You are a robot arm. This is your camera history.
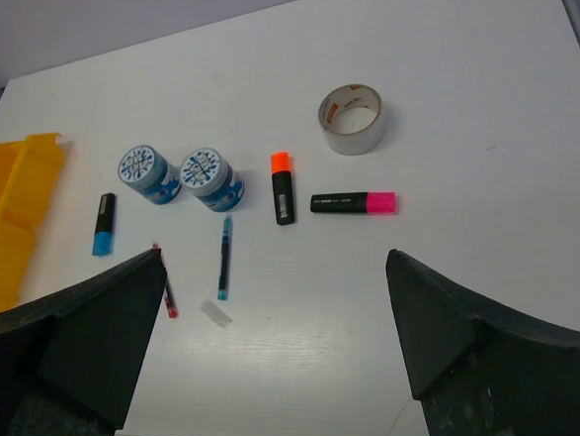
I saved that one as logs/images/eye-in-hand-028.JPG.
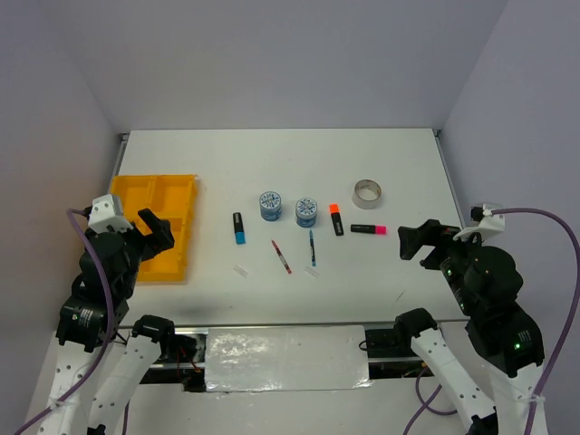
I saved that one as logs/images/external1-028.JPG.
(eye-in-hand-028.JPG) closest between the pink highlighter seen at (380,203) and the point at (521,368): the point at (521,368)
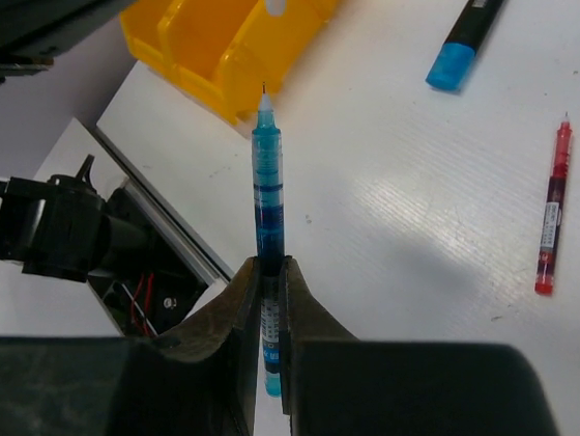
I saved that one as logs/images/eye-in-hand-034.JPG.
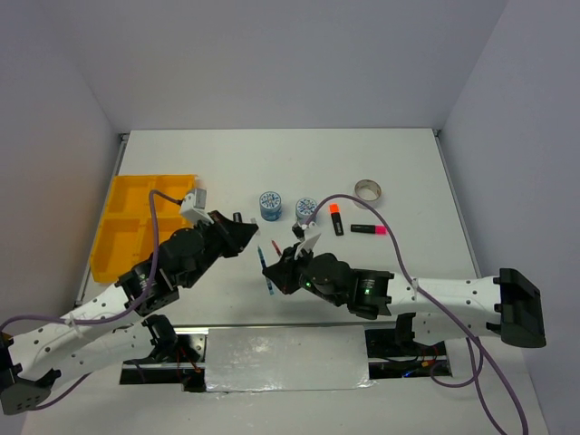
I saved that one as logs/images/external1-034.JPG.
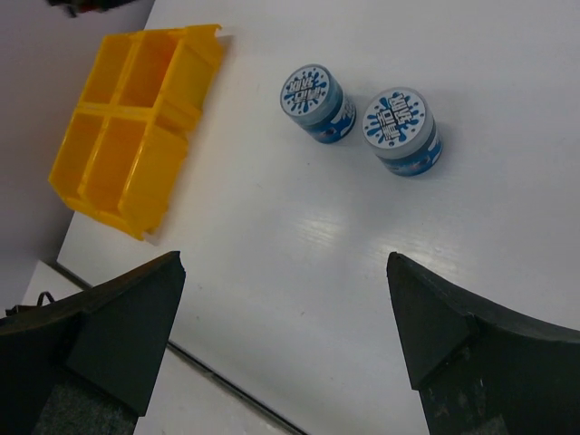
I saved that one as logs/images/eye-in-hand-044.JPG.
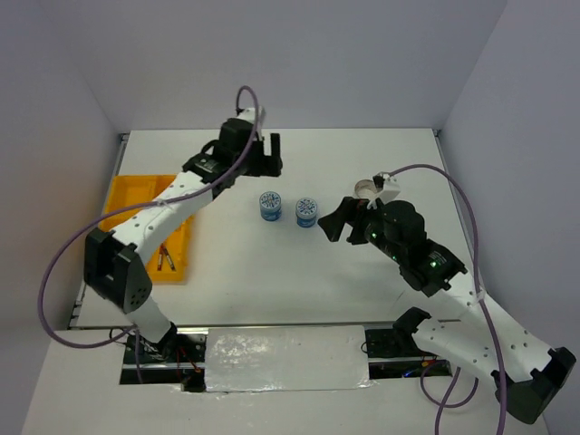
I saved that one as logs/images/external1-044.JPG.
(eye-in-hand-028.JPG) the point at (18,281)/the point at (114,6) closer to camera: the point at (18,281)
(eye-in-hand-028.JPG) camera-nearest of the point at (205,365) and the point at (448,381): the point at (448,381)
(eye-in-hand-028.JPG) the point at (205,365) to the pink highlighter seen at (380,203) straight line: 29 centimetres
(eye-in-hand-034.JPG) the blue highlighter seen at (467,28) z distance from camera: 32 centimetres
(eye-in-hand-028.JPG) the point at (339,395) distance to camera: 41 centimetres
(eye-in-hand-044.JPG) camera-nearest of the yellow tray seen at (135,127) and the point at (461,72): the point at (461,72)
